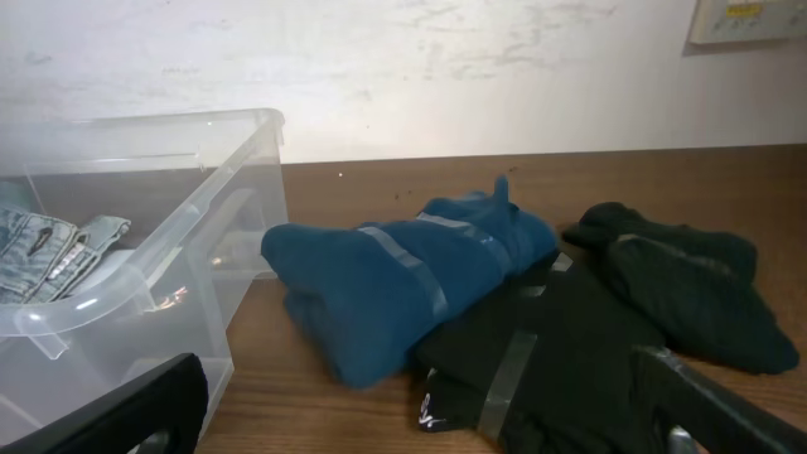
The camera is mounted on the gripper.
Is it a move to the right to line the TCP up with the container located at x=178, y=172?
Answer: no
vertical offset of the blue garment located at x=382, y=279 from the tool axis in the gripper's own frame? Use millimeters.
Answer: down 70 millimeters
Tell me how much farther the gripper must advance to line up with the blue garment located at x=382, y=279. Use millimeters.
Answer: 153 millimeters
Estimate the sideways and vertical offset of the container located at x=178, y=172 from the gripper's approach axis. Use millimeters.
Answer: left 215 millimeters, down 44 millimeters
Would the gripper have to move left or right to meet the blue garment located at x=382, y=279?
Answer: left
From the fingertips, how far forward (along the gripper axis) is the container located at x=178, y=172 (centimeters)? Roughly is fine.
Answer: 30 centimeters
